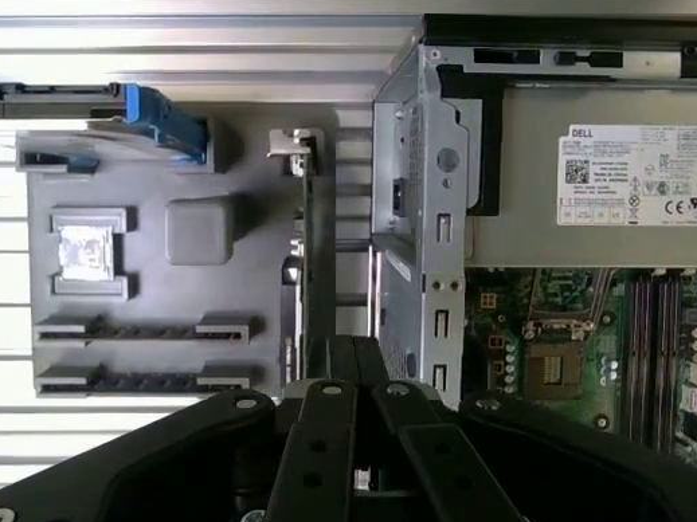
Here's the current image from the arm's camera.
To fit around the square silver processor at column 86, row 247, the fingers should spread 3.7 cm.
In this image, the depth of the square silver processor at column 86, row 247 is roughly 35.7 cm.
